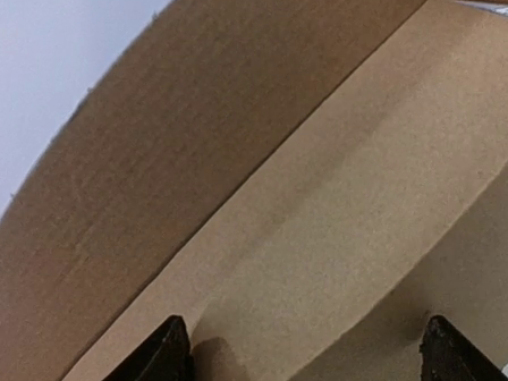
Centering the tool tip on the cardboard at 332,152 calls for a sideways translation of 0.8cm right.
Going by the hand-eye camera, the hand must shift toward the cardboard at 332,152 up.
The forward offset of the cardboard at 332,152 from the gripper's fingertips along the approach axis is 4.2cm.
